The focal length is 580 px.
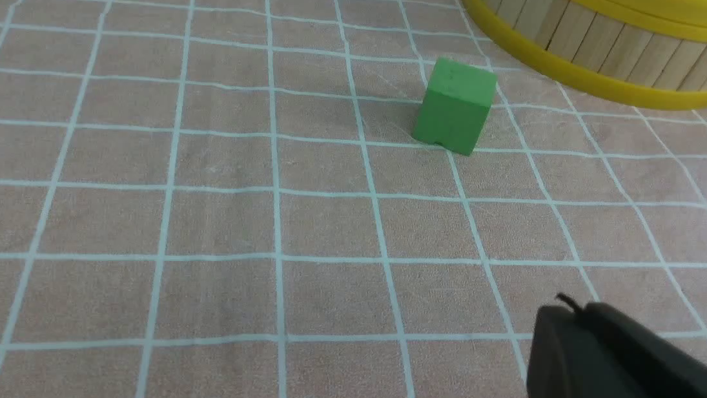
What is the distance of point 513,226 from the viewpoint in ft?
0.95

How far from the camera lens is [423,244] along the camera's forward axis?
269 mm

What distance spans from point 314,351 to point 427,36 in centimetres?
25.8

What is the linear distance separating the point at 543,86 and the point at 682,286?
0.16 m

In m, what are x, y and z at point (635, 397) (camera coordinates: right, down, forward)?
(0.042, 0.029, 0.087)

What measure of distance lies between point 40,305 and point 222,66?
0.17m

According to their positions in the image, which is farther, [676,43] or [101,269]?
[676,43]

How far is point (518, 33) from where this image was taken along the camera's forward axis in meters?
0.40

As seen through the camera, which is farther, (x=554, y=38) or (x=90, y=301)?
(x=554, y=38)

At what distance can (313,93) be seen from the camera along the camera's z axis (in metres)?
0.33

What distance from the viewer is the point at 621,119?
377 millimetres

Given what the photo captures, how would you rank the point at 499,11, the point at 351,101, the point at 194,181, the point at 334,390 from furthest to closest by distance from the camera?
the point at 499,11 → the point at 351,101 → the point at 194,181 → the point at 334,390

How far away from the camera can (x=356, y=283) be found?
0.807ft

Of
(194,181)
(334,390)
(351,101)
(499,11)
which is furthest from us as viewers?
(499,11)

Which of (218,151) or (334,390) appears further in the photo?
(218,151)

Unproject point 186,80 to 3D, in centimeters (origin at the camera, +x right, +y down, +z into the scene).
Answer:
(-9.1, -6.4, 31.7)

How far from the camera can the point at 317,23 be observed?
0.39 metres

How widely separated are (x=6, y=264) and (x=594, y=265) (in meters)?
0.25

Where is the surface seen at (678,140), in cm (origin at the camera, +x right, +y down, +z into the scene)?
(20.5, -3.7, 37.3)

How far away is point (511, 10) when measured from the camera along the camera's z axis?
0.40 m

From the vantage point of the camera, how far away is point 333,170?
11.45 inches

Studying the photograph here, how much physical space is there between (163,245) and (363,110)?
0.467 ft

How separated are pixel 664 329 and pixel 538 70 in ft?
0.65
